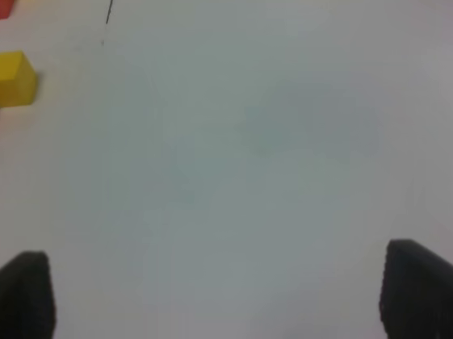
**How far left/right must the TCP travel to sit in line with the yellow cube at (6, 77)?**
Left by 15.9 centimetres.

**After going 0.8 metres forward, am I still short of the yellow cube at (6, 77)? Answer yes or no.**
No.

